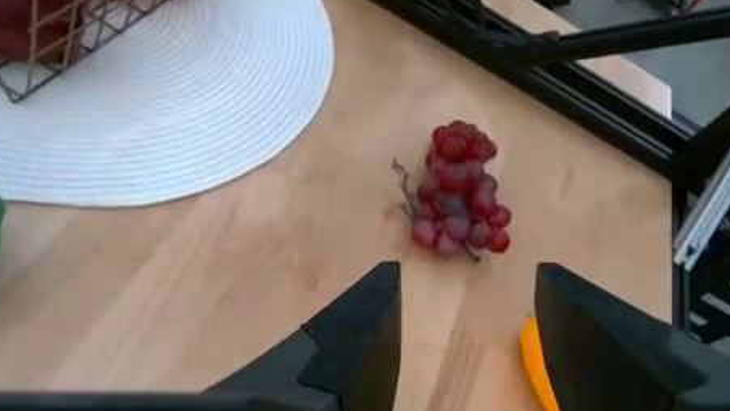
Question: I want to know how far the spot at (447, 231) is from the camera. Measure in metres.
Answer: The distance from the camera to the spot at (447, 231) is 0.362 metres.

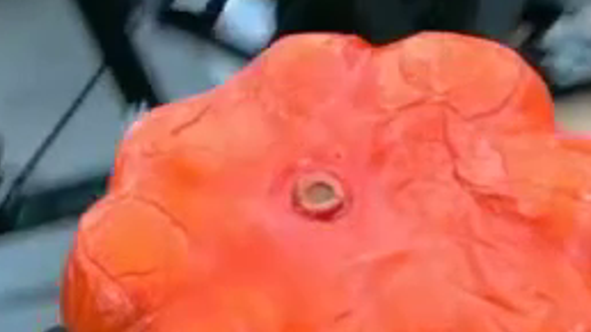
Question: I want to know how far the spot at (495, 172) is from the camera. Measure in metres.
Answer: The distance from the camera to the spot at (495, 172) is 0.087 metres.

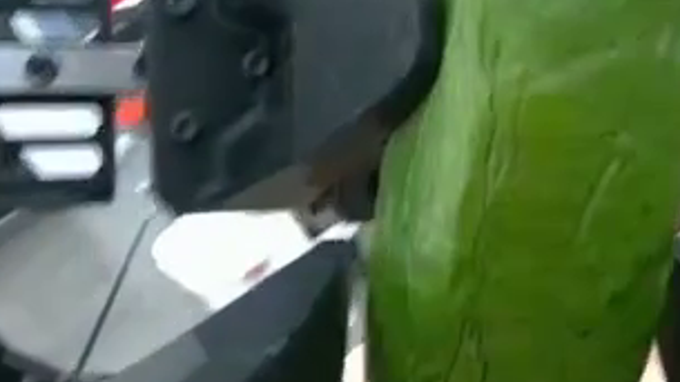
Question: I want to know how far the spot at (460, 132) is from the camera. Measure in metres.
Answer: The distance from the camera to the spot at (460, 132) is 0.083 metres.

